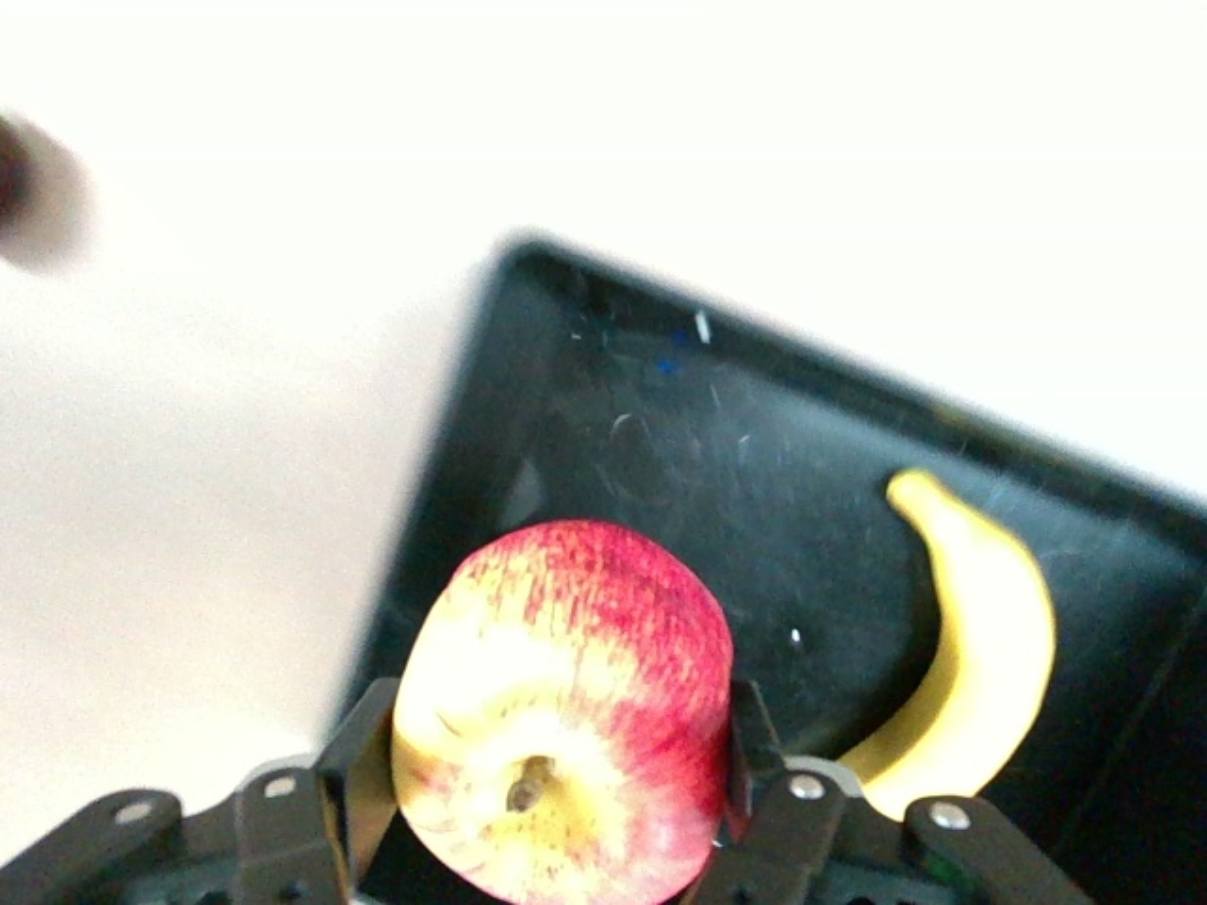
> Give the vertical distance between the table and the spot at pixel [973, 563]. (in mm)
28
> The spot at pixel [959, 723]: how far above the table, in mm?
39
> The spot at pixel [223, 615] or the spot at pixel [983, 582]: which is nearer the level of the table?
spot at pixel [223, 615]
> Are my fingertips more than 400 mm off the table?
no
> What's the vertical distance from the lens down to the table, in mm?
322
